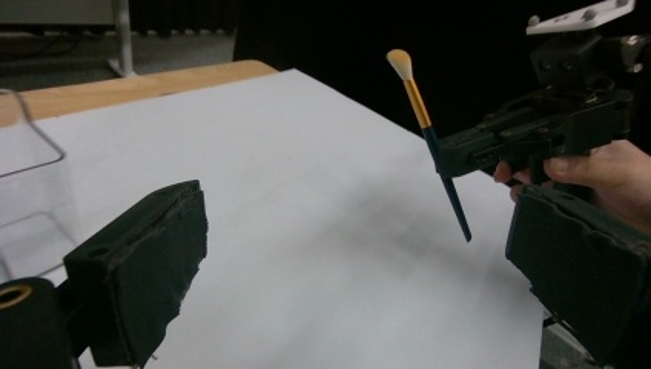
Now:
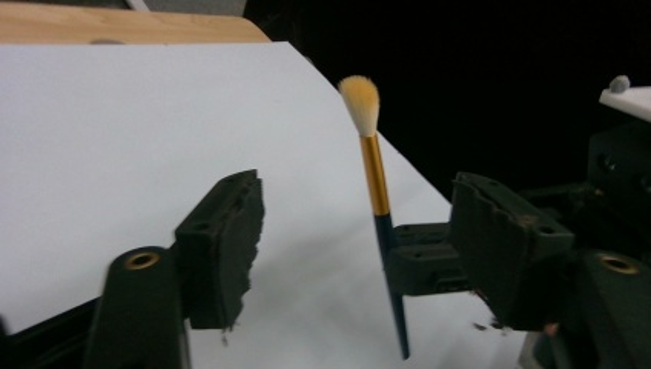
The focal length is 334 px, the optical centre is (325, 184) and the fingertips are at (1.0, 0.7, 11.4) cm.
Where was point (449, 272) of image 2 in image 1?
[479, 150]
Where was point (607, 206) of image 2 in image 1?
[556, 91]
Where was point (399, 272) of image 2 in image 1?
[447, 162]
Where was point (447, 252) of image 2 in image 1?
[474, 138]
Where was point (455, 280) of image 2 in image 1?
[484, 153]
